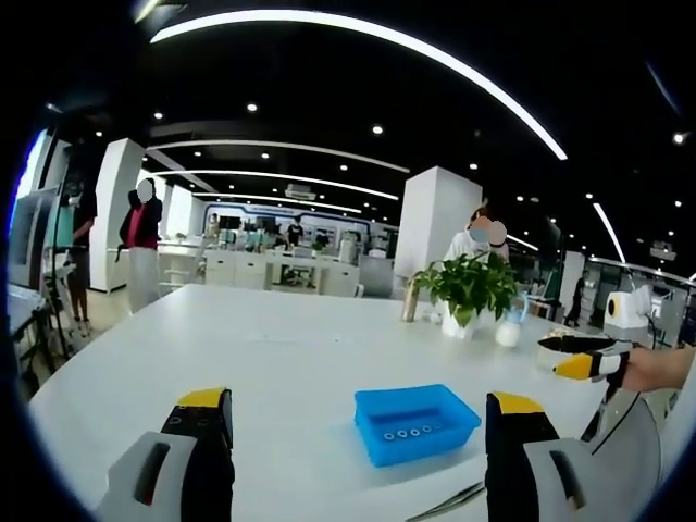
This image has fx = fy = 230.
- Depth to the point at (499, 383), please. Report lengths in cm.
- 46.1 centimetres
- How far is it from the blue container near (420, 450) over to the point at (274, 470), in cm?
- 18.8 centimetres
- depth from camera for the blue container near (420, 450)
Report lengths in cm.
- 23.7 centimetres
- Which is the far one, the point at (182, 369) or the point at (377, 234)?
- The point at (377, 234)
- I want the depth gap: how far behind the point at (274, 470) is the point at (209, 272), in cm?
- 205.3 centimetres
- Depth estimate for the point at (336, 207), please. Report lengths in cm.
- 492.6 centimetres
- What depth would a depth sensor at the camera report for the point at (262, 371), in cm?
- 41.4 centimetres
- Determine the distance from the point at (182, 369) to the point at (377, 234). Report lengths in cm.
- 489.1 centimetres
